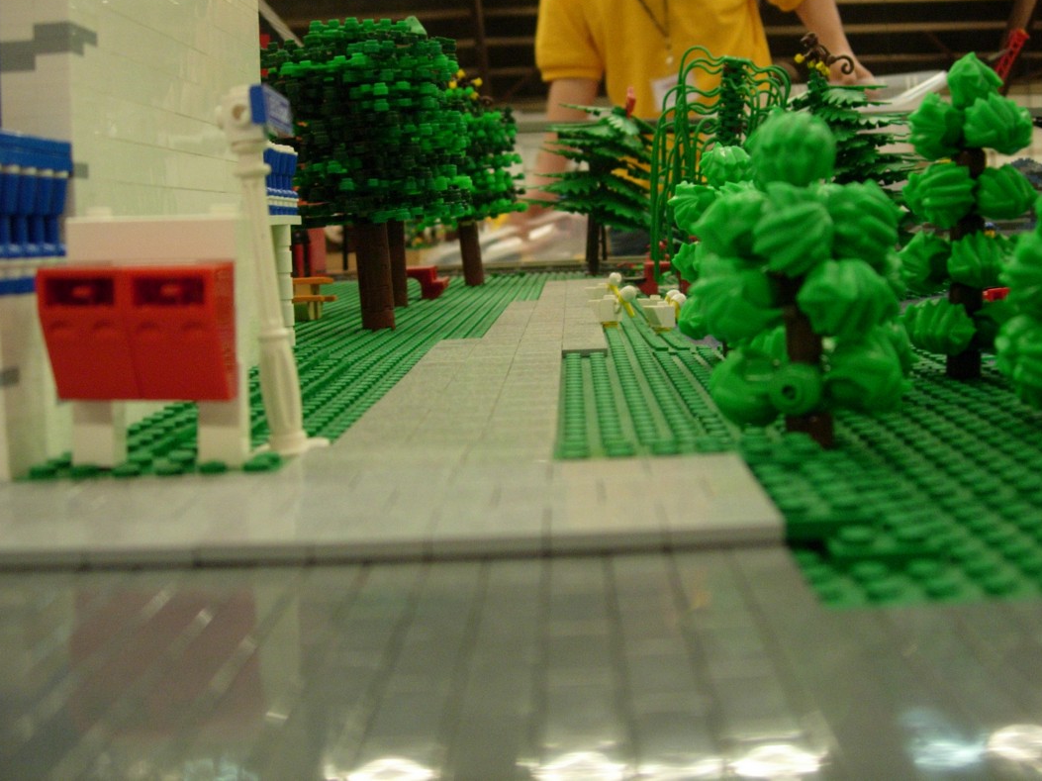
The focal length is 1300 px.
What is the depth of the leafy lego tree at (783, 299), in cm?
27.0
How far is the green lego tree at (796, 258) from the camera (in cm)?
27.0
